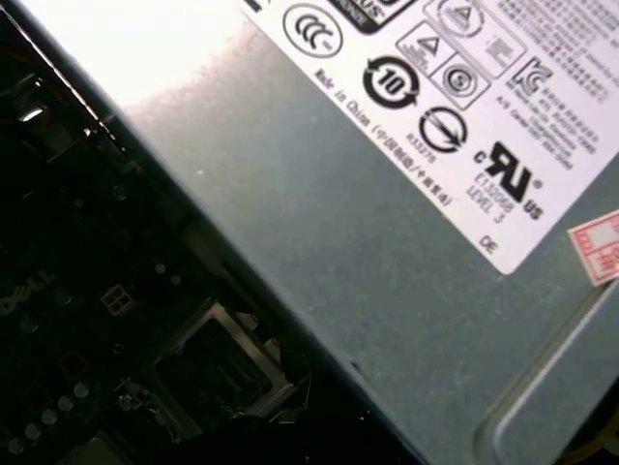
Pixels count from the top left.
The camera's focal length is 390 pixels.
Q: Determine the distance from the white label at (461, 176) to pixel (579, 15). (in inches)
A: 1.2 inches
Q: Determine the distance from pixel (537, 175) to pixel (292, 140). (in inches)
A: 1.2 inches
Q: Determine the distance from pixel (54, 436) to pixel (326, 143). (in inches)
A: 7.0 inches
